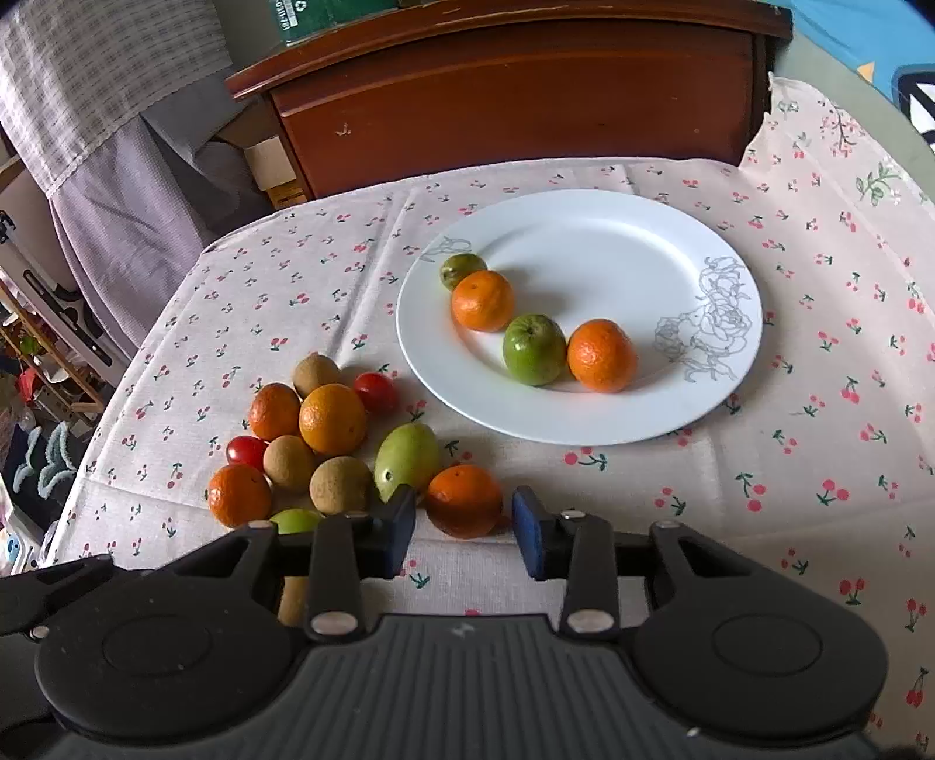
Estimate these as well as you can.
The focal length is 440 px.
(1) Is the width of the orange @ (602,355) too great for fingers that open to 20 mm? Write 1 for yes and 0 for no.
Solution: 1
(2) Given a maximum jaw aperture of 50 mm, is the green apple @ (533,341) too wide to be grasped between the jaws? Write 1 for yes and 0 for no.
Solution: 0
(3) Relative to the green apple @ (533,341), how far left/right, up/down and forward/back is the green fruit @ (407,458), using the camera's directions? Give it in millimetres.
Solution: 52 mm to the left, 47 mm down, 10 mm back
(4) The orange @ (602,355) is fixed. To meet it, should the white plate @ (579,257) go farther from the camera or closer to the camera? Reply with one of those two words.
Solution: closer
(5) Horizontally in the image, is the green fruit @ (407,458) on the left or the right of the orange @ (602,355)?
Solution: left
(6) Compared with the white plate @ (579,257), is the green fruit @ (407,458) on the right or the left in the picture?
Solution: left
